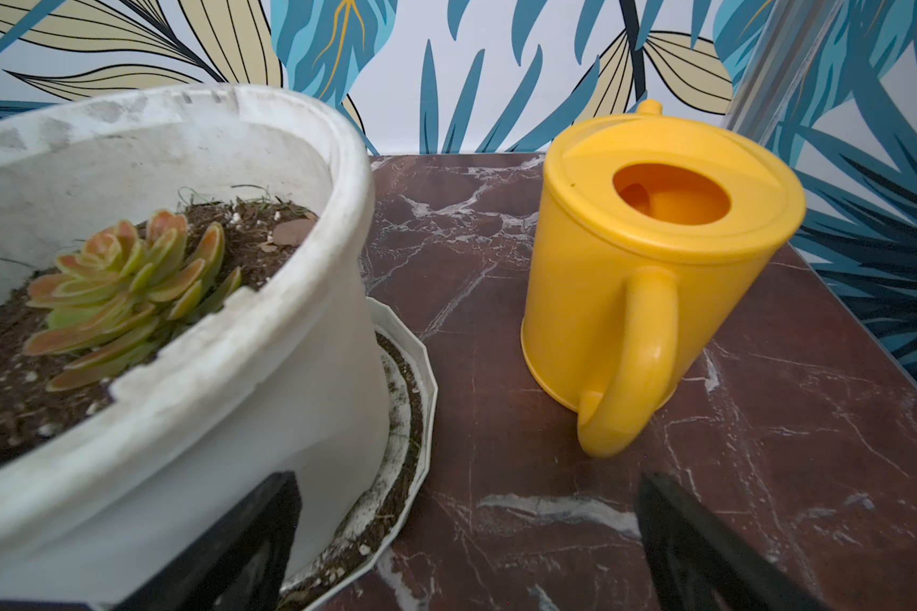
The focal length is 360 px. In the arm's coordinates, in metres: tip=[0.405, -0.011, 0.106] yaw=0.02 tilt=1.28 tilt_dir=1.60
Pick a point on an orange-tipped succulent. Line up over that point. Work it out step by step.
Orange-tipped succulent: pixel (126, 294)
Where the gripper would land: (470, 570)
Error right in the image ≈ -0.103 m
Error up in the image ≈ 0.043 m
Image right, in the arm's axes = (cos(yaw), sin(yaw)) = (cos(0.02), sin(0.02)) = (1.000, 0.020)
Image up, in the arm's axes = (-sin(yaw), cos(yaw)) = (-0.020, 1.000)
Move = error right × image right + error up × image up = -0.103 × (1.000, 0.020) + 0.043 × (-0.020, 1.000) = (-0.104, 0.041) m
New position = tip + move = (0.405, -0.011) + (-0.104, 0.041) = (0.301, 0.030) m
Distance to move = √((-0.104)² + 0.041²) = 0.112 m
Lined up before the move (within 0.02 m)? 0.112 ≥ 0.02, so no
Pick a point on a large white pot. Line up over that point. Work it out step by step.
Large white pot: pixel (111, 480)
Where the gripper would land: (470, 570)
Error right in the image ≈ -0.048 m
Error up in the image ≈ -0.015 m (as if seen from straight overhead; perspective puts the point's pixel above the landing spot)
Image right, in the arm's axes = (cos(yaw), sin(yaw)) = (cos(0.02), sin(0.02)) = (1.000, 0.020)
Image up, in the arm's axes = (-sin(yaw), cos(yaw)) = (-0.020, 1.000)
Move = error right × image right + error up × image up = -0.048 × (1.000, 0.020) + (-0.015) × (-0.020, 1.000) = (-0.048, -0.016) m
New position = tip + move = (0.405, -0.011) + (-0.048, -0.016) = (0.357, -0.027) m
Distance to move = √((-0.048)² + (-0.016)²) = 0.051 m
Lined up before the move (within 0.02 m)? 0.051 ≥ 0.02, so no
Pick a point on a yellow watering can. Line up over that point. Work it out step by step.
Yellow watering can: pixel (720, 216)
Where the gripper would land: (470, 570)
Error right in the image ≈ 0.095 m
Error up in the image ≈ 0.081 m
Image right, in the arm's axes = (cos(yaw), sin(yaw)) = (cos(0.02), sin(0.02)) = (1.000, 0.020)
Image up, in the arm's axes = (-sin(yaw), cos(yaw)) = (-0.020, 1.000)
Move = error right × image right + error up × image up = 0.095 × (1.000, 0.020) + 0.081 × (-0.020, 1.000) = (0.093, 0.083) m
New position = tip + move = (0.405, -0.011) + (0.093, 0.083) = (0.498, 0.072) m
Distance to move = √(0.093² + 0.083²) = 0.125 m
Lined up before the move (within 0.02 m)? 0.125 ≥ 0.02, so no
